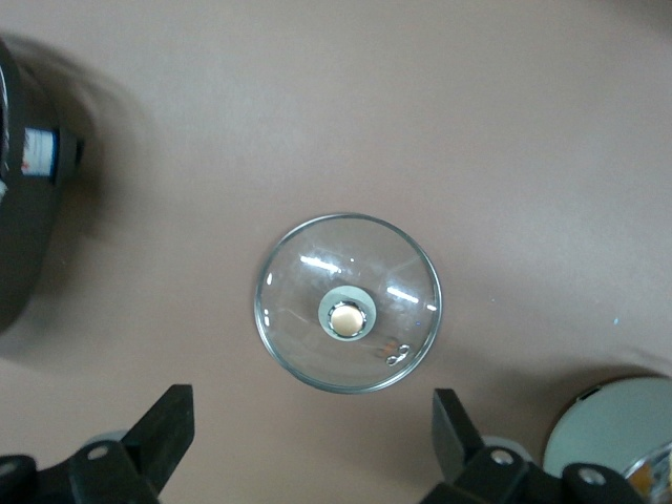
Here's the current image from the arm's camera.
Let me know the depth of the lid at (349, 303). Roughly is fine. approx. 48 cm
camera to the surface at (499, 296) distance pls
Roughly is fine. approx. 52 cm
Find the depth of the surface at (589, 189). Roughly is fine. approx. 50 cm
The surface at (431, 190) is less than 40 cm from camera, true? no
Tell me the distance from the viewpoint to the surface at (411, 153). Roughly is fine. approx. 50 cm
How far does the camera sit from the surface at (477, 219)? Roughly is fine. approx. 51 cm
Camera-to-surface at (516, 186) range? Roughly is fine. approx. 50 cm
